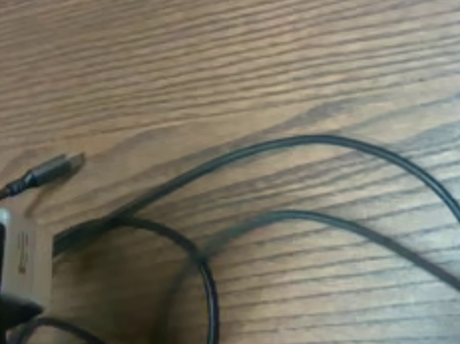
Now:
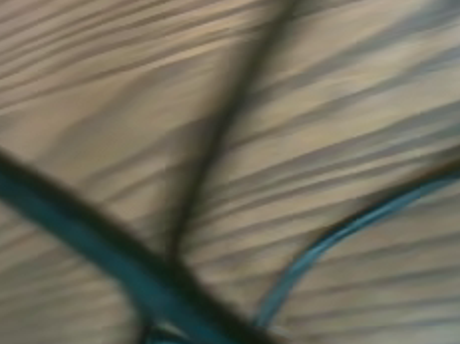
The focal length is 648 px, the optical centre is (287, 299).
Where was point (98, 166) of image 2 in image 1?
[100, 183]
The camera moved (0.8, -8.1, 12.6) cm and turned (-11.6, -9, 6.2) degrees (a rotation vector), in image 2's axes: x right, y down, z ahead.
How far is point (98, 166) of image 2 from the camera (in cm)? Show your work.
In image 1: (100, 183)
Lens distortion: small
Corrected for the turn = (100, 183) rotated by (11.6, 9, -6.2) degrees = (181, 64)
Parallax in y = 64 − 166 = -102 px
Pixels from centre = 64 − 299 = -235 px
Depth = (focal length × move down − pixels from centre × move ahead) / parallax = (648 × (-8.1) − (-235) × 12.6) / (-102) = (-5248.8 − (-2961)) / (-102) = -2287.8 / (-102) = 22.4 cm
